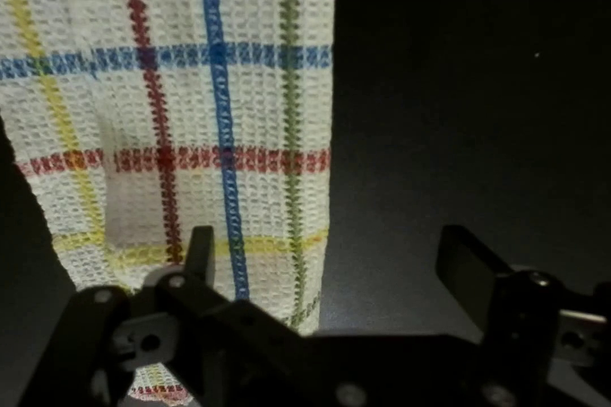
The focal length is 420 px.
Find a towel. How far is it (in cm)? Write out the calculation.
Location: (255, 113)
Endpoints: (18, 167), (330, 167)
Size in the image = 330 - 18 = 312 px
Actual size: about 14.0 cm
Distance = focal length * actual size / size in the image = 420 * 14.0 / 312 = 18.8 cm
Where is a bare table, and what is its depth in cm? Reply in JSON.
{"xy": [424, 141], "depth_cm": 19.3}
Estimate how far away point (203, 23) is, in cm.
15.9
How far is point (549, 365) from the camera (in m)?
0.08
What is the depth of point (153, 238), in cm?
19.2
